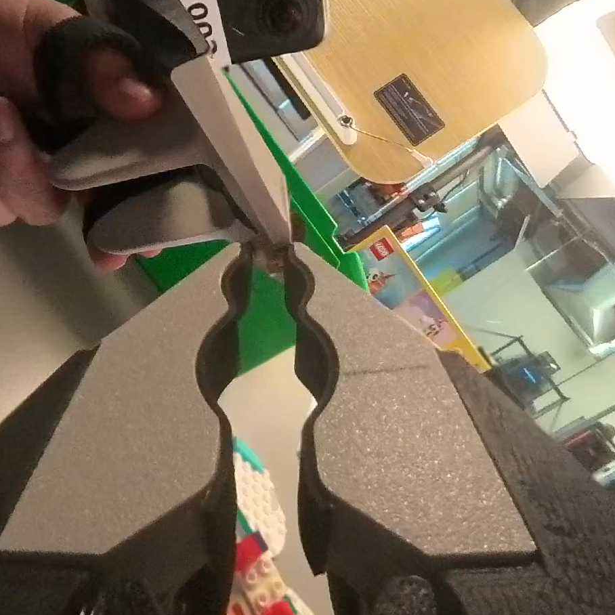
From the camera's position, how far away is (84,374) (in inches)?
3.49

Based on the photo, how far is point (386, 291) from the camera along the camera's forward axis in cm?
61.0

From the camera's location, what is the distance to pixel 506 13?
0.574 m

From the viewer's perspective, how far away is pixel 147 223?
0.186 metres

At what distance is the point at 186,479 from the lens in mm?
73

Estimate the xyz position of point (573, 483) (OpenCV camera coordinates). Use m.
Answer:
(0.035, 0.023, 0.076)

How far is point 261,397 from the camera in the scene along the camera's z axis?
38.2 cm

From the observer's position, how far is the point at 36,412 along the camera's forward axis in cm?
8.1

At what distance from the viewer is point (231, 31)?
246 millimetres

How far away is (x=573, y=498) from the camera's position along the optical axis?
7.4cm
